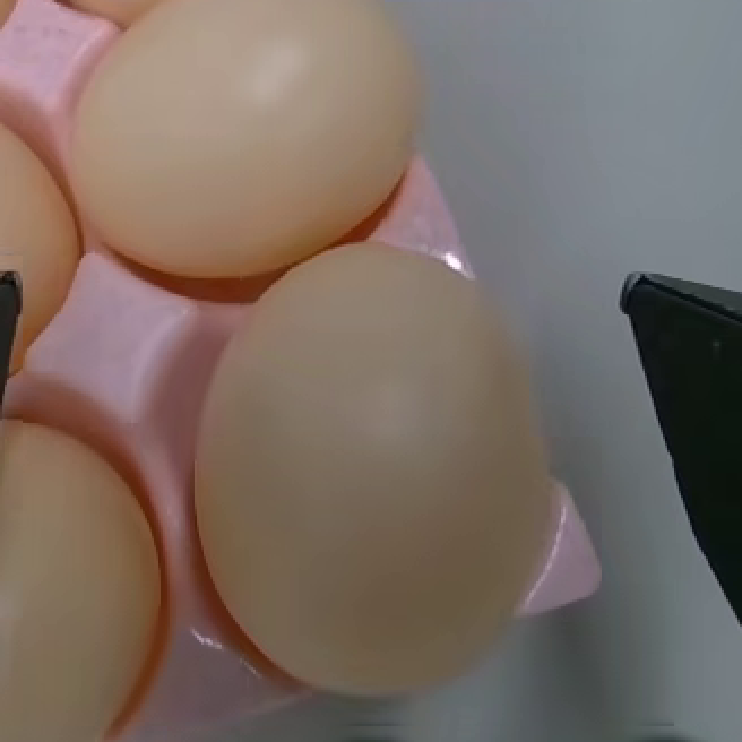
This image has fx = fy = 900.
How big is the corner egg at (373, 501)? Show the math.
Actual span ≈ 4.6 cm
Edge pixels: (318, 257), (416, 689)
Apparent span = √((416 − 318)² + (689 − 257)²) = 443 px
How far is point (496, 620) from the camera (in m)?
0.09
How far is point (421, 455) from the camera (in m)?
0.08
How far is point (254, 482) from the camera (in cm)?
8.9
